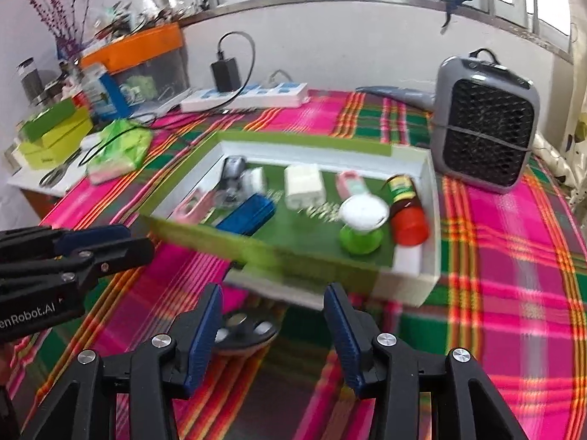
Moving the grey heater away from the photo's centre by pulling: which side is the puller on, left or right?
right
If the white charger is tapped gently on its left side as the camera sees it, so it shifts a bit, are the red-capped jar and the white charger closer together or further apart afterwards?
closer together
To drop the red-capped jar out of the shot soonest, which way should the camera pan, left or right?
left
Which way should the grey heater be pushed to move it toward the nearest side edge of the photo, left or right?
right
